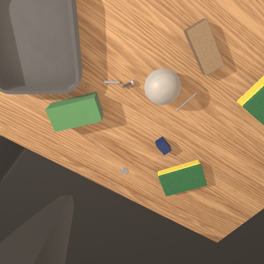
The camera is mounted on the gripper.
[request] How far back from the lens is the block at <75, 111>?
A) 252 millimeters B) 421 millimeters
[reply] B) 421 millimeters
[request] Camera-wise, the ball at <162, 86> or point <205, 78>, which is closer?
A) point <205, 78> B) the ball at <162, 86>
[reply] B) the ball at <162, 86>
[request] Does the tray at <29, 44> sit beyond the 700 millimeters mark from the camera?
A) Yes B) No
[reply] B) No
